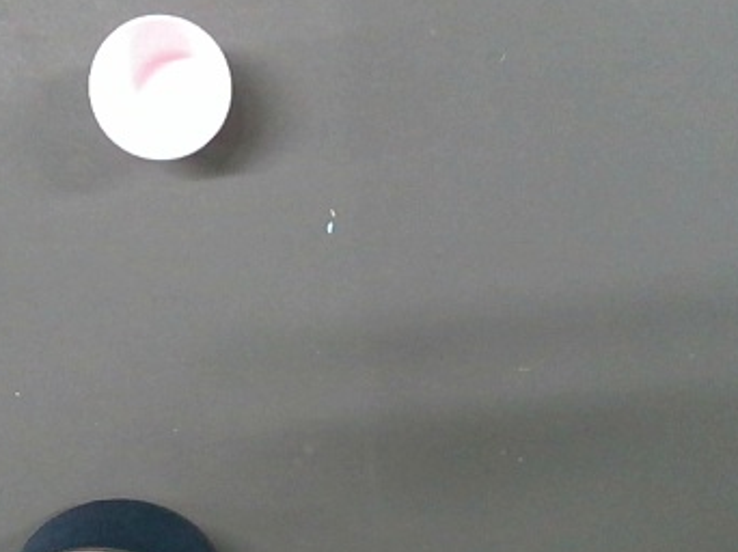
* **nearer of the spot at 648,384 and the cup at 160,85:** the cup at 160,85
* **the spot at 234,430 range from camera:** 22.3 in
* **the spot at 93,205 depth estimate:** 20.8 in
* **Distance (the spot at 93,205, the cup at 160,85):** 3.6 in
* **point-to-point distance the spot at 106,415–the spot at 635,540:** 15.2 in
